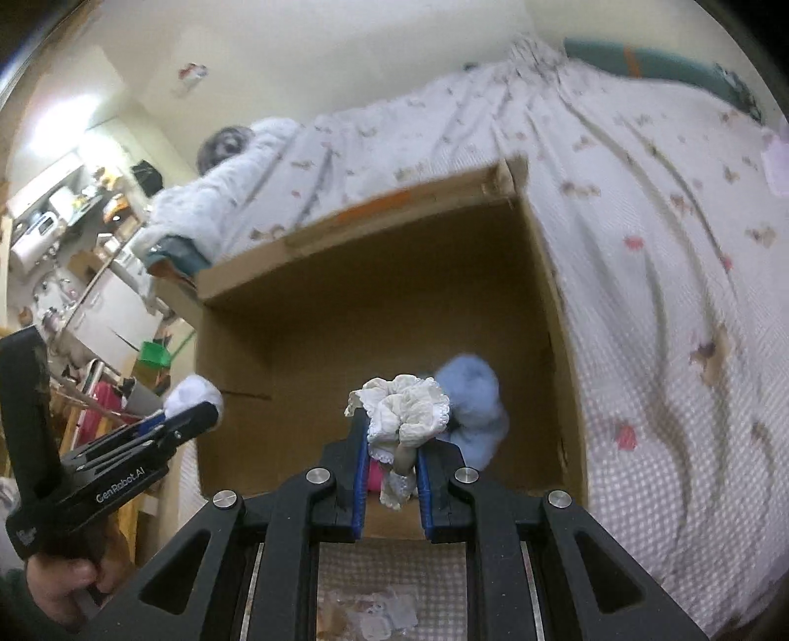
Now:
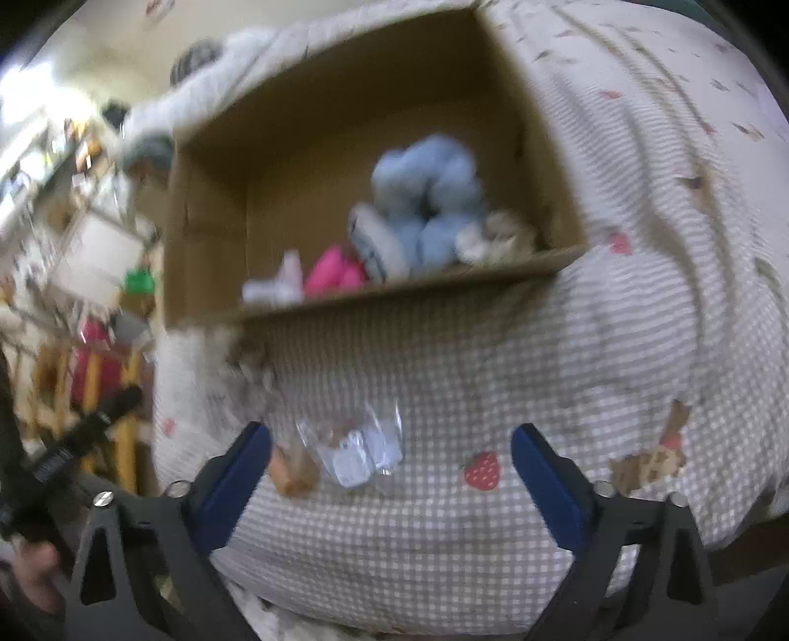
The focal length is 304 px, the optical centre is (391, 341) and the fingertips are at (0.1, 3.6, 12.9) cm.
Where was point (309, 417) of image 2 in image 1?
[340, 586]
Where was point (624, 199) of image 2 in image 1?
[636, 382]
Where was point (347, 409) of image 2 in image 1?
[373, 585]
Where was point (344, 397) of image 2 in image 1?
[370, 577]
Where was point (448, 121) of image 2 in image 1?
[478, 308]
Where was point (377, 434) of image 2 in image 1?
[398, 606]
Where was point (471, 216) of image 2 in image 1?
[491, 434]
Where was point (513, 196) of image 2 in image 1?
[533, 401]
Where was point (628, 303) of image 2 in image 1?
[622, 513]
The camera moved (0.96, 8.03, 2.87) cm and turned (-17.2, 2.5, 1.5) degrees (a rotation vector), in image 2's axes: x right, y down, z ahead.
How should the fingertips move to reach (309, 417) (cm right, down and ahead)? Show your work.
In image 1: (340, 586)
Lens distortion: too large to triangulate
Estimated depth: about 20.3 cm
Right of the camera: about -5.8 cm
Down from the camera: about 5.3 cm
From the fingertips = (right, down, depth) - fingertips = (-5.8, 5.3, 20.3) - (0.1, 3.6, 12.9) = (-5.9, 1.7, 7.4) cm
Would the fingertips close on that exact spot? no
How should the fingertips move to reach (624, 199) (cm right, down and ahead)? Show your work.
In image 1: (636, 382)
Lens distortion: too large to triangulate
Estimated depth: about 16.0 cm
Right of the camera: about 17.5 cm
Down from the camera: about -10.7 cm
From the fingertips = (right, down, depth) - fingertips = (17.5, -10.7, 16.0) - (0.1, 3.6, 12.9) = (17.4, -14.3, 3.1) cm
Would the fingertips close on that exact spot? no
